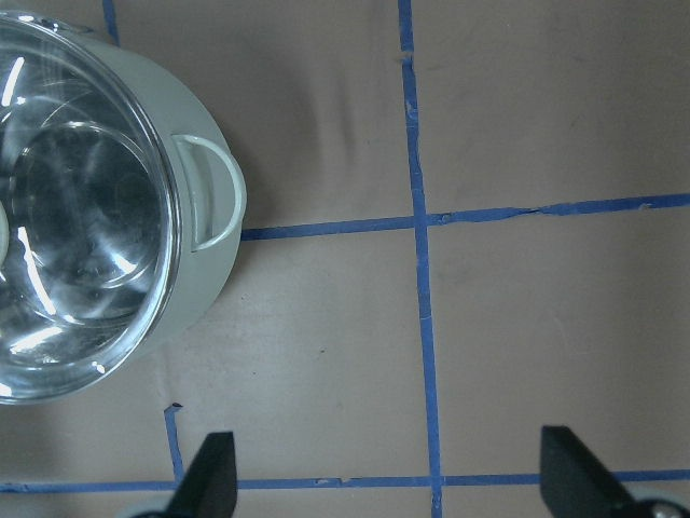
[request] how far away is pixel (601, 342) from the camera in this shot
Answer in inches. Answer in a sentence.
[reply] Pixel (601, 342) is at a depth of 16.4in.
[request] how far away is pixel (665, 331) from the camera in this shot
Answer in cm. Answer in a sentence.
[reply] The estimated depth of pixel (665, 331) from the camera is 41.0cm.
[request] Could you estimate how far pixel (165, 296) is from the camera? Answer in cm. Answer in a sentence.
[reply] The depth of pixel (165, 296) is 31.2cm.
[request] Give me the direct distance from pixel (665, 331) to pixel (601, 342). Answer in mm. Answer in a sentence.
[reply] In the real scene, pixel (665, 331) and pixel (601, 342) are separated by 51mm, point to point.
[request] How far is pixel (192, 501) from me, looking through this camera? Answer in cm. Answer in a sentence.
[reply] The depth of pixel (192, 501) is 11.1cm.
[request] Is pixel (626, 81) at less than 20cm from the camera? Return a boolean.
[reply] False
